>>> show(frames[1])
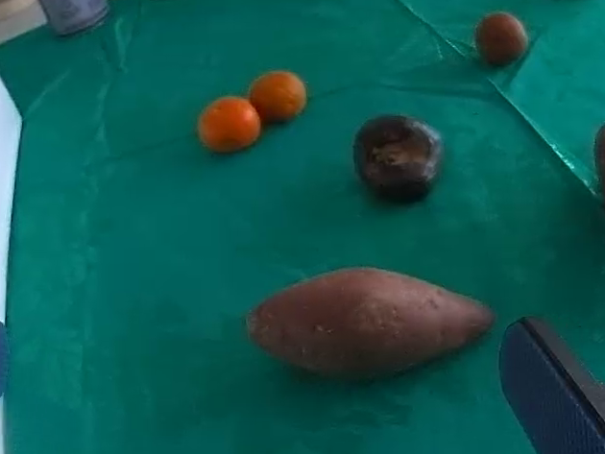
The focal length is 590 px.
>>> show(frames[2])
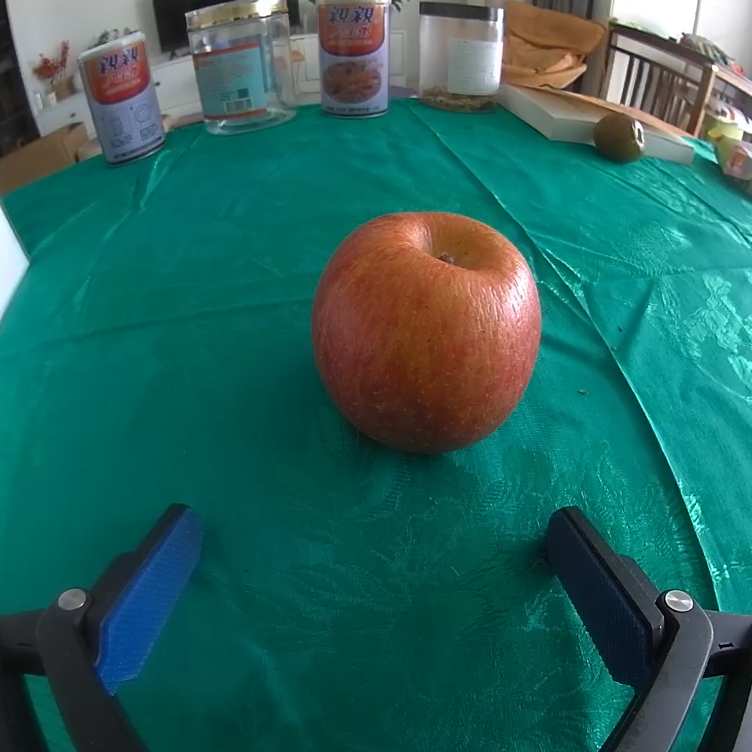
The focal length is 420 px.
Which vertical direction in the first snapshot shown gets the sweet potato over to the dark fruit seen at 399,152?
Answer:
up
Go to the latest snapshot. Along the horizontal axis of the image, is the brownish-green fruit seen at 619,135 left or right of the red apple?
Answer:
right
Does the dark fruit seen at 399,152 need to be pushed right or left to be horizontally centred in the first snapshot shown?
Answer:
left
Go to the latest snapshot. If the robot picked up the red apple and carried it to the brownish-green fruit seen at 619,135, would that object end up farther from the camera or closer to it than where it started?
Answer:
farther
